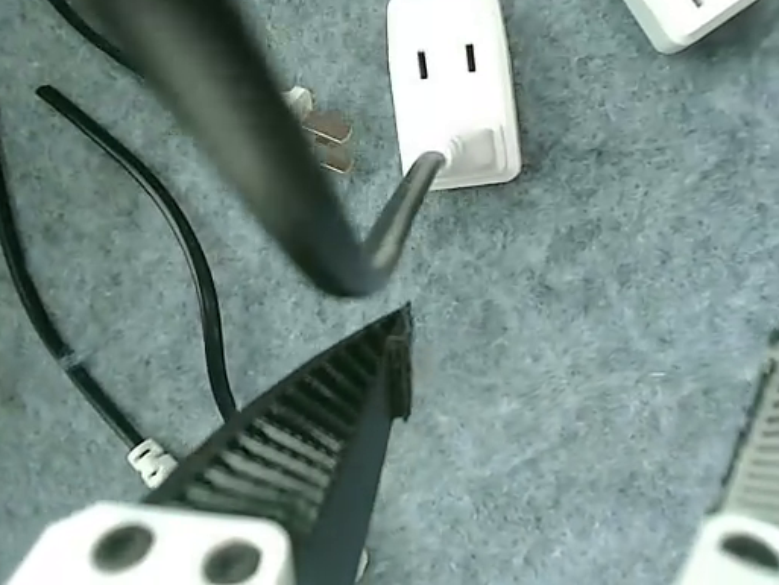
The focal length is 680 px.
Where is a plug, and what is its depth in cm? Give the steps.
Pixel: (451, 76)
Edge pixels: (390, 81), (509, 66)
Size in pixels = √((509 - 390)² + (81 - 66)²) = 120 px
True size ≈ 2.9 cm
Distance = focal length · true size / size in pixels = 680 · 2.9 / 120 = 16.4 cm
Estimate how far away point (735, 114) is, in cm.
17.1
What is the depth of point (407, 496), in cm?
21.2
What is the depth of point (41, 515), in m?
0.247
